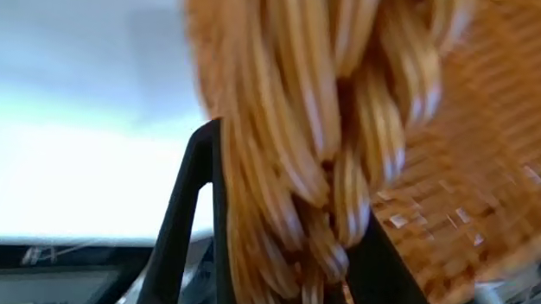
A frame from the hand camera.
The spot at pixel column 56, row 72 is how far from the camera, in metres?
0.203m from the camera.
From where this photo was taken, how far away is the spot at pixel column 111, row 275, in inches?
About 14.9in.
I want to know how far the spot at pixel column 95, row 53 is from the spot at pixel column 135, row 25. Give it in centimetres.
roughly 1.8cm
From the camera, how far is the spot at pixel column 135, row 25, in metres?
The depth is 0.202m.
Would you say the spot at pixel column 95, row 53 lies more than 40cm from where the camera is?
no
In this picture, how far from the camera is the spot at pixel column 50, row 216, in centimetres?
I'd estimate 27.0cm.
